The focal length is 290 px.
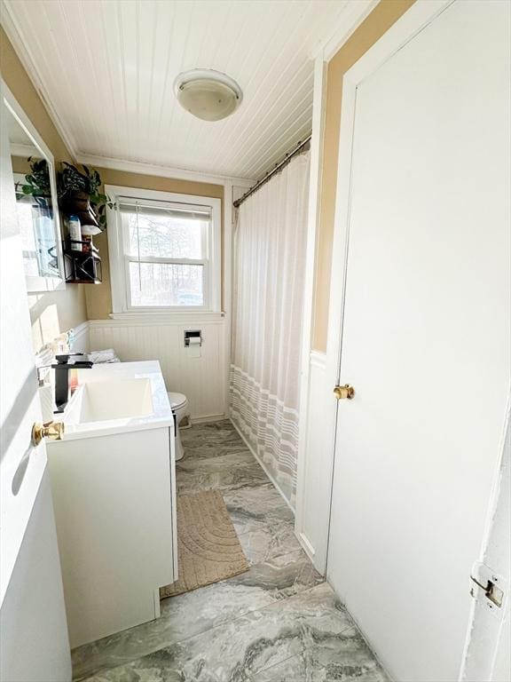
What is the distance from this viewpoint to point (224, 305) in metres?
2.89

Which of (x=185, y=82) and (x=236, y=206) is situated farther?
(x=236, y=206)

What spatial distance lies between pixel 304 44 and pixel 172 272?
1.90m

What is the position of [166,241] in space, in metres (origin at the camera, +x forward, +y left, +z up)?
(2.67, 0.81, 0.90)

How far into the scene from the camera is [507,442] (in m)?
0.37

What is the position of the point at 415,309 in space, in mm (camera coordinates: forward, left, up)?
(895, -491, 96)

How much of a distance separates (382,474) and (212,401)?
2.20m

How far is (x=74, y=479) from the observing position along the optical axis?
1.01 m

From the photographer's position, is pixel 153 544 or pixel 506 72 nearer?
pixel 506 72

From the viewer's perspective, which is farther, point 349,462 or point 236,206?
point 236,206

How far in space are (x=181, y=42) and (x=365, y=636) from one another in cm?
251

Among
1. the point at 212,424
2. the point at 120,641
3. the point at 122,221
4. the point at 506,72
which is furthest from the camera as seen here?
the point at 212,424

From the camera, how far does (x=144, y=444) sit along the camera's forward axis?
1.09 m

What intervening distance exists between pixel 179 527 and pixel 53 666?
3.07ft

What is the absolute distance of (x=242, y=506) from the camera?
6.23 feet

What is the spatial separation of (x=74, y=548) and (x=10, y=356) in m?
0.86

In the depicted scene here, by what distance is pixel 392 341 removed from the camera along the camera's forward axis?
981mm

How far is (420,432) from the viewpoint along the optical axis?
89 centimetres

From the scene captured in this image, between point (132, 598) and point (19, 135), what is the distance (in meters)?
1.91

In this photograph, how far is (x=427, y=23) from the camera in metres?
0.81

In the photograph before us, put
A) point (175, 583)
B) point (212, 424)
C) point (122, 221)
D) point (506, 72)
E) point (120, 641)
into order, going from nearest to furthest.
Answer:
point (506, 72)
point (120, 641)
point (175, 583)
point (122, 221)
point (212, 424)

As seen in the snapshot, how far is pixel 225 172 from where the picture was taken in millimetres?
2553

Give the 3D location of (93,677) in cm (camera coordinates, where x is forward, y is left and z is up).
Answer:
(104, 58, -120)
